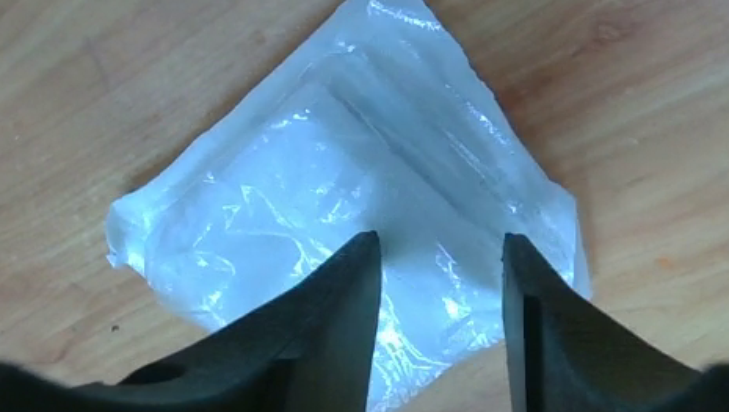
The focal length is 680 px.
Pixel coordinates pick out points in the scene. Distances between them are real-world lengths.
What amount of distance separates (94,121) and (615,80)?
11.9 centimetres

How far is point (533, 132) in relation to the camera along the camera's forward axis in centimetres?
14.3

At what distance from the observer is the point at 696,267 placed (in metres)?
0.158

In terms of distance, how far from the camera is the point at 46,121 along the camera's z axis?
0.558 ft

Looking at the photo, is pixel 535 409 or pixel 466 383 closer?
pixel 535 409

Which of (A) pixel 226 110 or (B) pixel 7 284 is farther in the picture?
(B) pixel 7 284

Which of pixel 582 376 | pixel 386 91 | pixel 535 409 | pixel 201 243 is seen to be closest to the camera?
pixel 582 376

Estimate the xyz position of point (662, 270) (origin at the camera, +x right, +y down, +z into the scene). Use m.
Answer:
(0.075, 0.016, 0.161)

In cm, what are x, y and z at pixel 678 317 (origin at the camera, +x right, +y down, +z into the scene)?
(8.3, 3.0, 17.0)

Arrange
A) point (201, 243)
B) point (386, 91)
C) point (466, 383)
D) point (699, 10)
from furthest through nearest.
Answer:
point (466, 383) → point (201, 243) → point (386, 91) → point (699, 10)

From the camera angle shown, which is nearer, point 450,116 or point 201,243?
point 450,116

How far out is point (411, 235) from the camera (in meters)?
0.157

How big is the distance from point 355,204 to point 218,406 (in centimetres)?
9.6

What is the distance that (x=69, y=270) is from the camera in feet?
0.673

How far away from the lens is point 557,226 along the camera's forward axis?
0.152m

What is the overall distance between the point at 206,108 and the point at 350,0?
45 millimetres

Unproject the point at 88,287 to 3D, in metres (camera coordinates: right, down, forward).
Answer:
(-0.077, 0.023, 0.209)

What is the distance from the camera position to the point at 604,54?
128 mm

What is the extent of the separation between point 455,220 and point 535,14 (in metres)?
0.050

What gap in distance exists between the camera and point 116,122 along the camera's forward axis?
0.166 meters

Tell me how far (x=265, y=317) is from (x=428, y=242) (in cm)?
6.4

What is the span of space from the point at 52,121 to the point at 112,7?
38mm

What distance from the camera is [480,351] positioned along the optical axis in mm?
194
